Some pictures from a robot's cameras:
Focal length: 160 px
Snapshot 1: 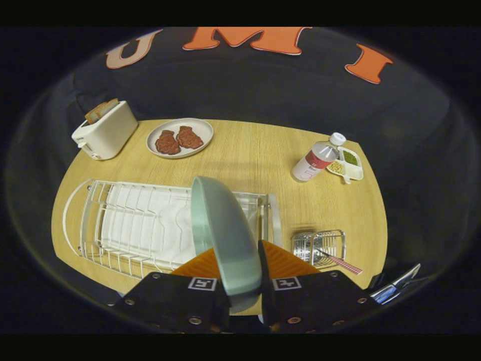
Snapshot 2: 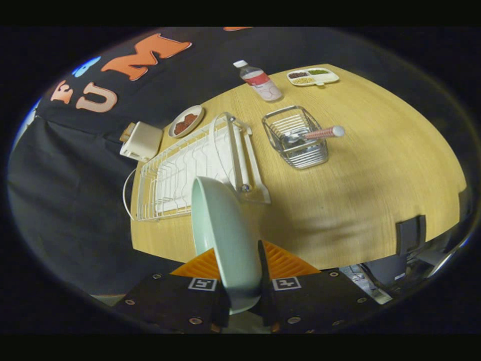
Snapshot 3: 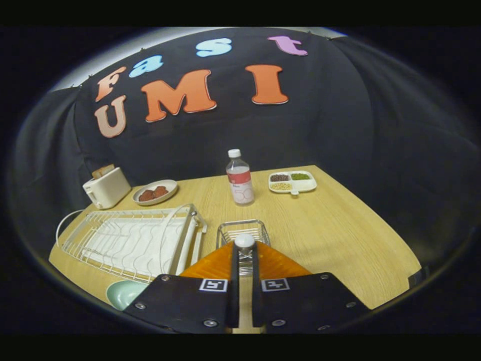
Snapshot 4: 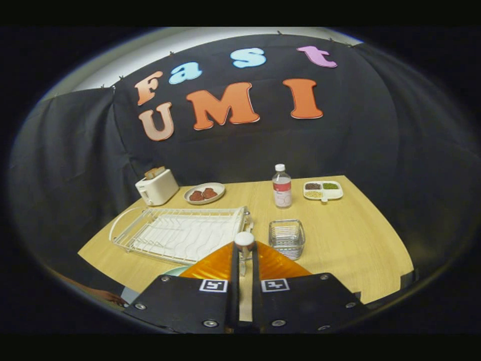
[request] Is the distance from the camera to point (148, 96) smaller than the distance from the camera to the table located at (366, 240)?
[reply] No
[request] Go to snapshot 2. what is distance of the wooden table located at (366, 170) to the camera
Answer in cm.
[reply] 22.3 centimeters
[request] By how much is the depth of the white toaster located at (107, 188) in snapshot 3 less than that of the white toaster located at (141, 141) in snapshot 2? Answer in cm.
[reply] 9.2 centimeters
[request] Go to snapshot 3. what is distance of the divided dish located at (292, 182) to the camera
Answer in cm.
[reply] 53.0 centimeters
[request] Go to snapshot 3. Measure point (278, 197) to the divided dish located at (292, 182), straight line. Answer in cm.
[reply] 9.0 centimeters
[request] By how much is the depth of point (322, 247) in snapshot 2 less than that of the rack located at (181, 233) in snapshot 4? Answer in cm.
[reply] 26.1 centimeters
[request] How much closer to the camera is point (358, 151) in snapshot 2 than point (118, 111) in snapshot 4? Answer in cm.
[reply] 55.6 centimeters
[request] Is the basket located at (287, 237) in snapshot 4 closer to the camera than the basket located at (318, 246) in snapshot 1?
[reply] No
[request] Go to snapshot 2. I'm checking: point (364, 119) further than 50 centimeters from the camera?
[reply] No
